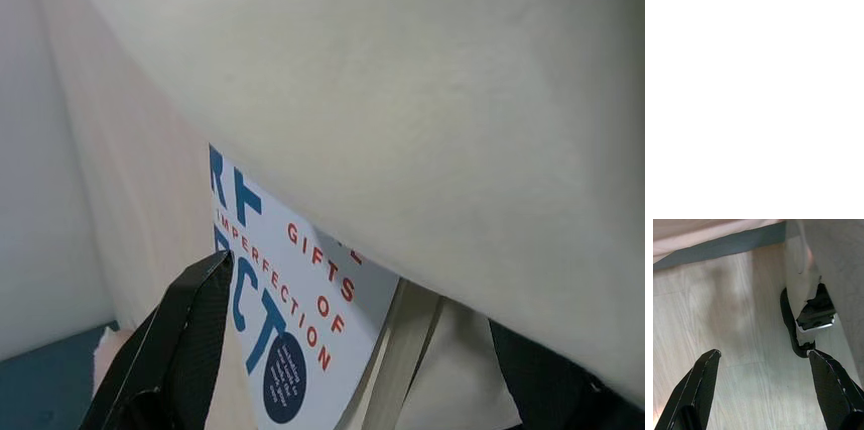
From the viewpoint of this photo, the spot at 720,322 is 52.7 cm away.
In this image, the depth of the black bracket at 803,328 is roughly 31.2 cm.
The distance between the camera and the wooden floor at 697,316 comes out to 52.4 cm.
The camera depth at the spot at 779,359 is 54.0 cm.
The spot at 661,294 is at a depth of 51.6 cm.
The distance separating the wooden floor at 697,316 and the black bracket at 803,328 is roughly 33.7 cm.
